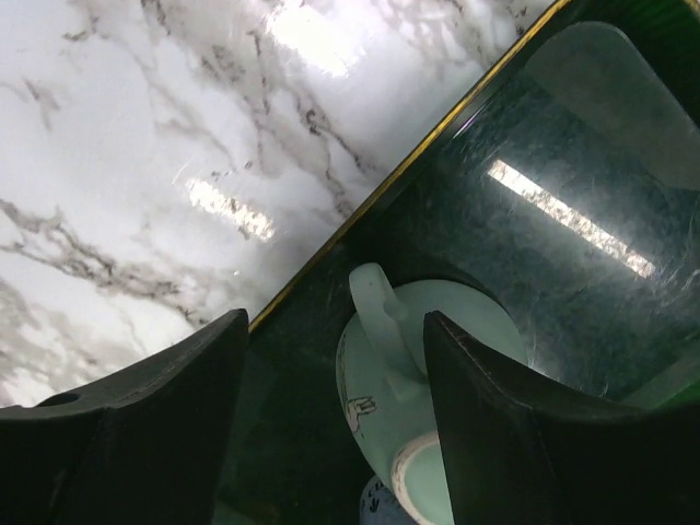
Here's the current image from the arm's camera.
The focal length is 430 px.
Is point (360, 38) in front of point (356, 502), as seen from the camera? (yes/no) Yes.
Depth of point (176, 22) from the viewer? 15.0 cm, roughly.
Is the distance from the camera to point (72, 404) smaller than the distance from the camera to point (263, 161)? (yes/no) Yes.
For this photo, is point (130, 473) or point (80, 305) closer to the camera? Point (130, 473) is closest.
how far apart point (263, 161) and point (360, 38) Looks like 5.7 cm.
